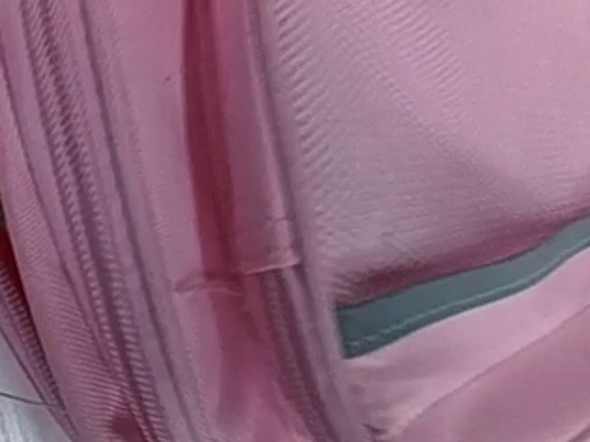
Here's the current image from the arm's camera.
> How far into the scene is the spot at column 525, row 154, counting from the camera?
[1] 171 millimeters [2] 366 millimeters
1
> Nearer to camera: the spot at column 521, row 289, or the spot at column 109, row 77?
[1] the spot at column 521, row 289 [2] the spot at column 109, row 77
2
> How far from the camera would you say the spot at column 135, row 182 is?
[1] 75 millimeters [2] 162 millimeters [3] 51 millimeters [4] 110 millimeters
4
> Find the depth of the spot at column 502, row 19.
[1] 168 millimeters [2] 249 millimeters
1
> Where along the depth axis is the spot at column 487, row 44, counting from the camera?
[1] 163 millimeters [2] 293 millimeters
1
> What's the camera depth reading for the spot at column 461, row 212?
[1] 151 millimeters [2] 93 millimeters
1
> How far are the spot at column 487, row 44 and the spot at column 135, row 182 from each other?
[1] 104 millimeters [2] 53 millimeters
1
